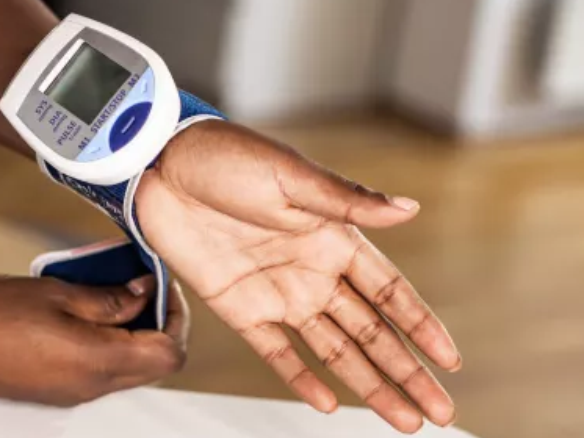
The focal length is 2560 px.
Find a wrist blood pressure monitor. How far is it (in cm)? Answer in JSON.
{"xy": [102, 122], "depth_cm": 112.7}
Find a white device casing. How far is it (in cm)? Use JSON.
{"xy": [130, 150], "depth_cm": 112.3}
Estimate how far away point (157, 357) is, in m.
1.129
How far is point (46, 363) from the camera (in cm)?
110.1
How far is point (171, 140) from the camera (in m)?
1.137
